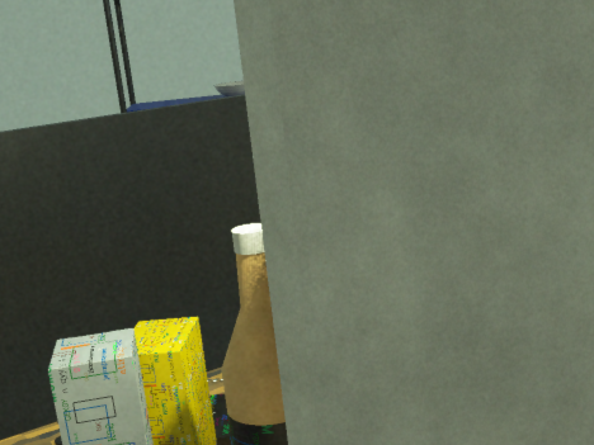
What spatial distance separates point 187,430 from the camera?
2.801 feet

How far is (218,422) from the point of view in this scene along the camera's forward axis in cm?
101.3

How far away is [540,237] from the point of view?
1.007 ft

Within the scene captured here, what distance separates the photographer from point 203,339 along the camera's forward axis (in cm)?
142.9

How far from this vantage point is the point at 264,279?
697 mm

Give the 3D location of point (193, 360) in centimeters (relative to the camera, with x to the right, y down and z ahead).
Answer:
(-10.2, 13.7, 88.6)

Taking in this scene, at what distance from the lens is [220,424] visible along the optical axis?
1009 mm

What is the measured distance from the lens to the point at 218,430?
39.14 inches

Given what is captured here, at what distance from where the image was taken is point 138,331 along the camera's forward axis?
0.899 m

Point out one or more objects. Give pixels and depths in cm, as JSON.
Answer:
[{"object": "box", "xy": [178, 398], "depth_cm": 84.6}]
